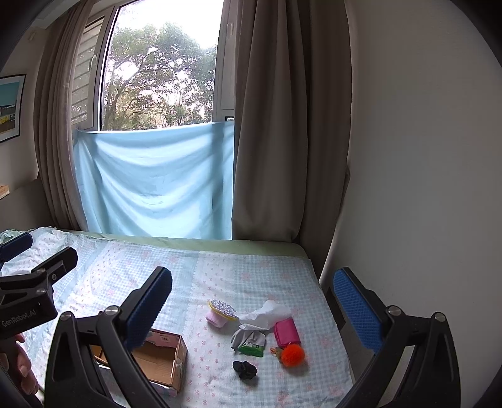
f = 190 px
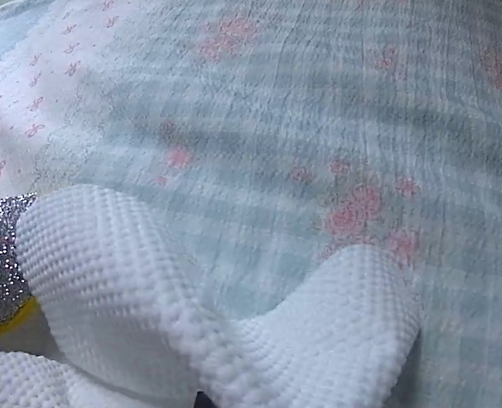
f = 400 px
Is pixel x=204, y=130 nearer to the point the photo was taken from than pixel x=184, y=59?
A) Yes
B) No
A

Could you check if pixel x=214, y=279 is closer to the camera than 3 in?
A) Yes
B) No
B

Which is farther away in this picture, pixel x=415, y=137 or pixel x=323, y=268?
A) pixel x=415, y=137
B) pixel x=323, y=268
A

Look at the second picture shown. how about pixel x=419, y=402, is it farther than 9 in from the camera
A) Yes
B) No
B

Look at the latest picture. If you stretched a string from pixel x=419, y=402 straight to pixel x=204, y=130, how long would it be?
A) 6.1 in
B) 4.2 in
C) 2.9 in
A

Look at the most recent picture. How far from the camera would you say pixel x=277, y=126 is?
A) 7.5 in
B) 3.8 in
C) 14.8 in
A

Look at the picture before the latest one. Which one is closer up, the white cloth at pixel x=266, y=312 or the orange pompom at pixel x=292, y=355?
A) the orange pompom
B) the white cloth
A

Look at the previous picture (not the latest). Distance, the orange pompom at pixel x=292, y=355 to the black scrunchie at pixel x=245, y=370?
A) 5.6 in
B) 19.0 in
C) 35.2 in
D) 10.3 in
A

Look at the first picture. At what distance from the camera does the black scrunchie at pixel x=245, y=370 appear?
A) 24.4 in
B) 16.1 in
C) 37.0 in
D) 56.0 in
B

